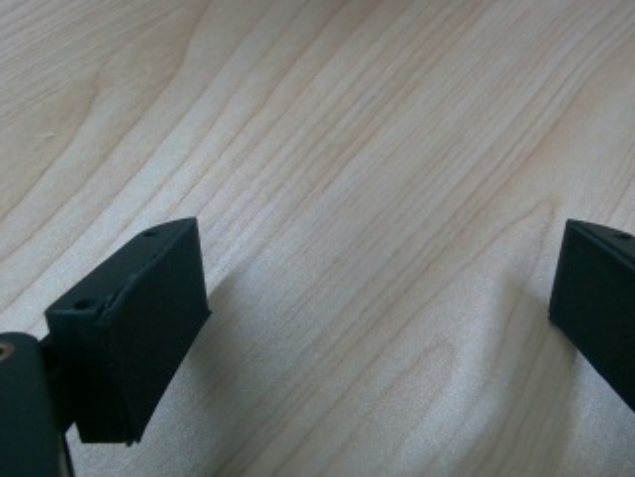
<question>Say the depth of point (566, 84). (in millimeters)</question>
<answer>Approx. 126 millimeters</answer>
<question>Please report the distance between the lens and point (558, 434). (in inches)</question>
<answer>Approx. 3 inches</answer>
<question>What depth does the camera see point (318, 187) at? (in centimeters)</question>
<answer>Approx. 11 centimeters</answer>
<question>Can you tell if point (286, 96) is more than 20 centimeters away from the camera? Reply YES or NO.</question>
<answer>NO</answer>
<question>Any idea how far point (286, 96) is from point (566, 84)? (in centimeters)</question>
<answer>Approx. 9 centimeters</answer>
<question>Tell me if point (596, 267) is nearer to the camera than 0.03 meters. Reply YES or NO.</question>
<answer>NO</answer>
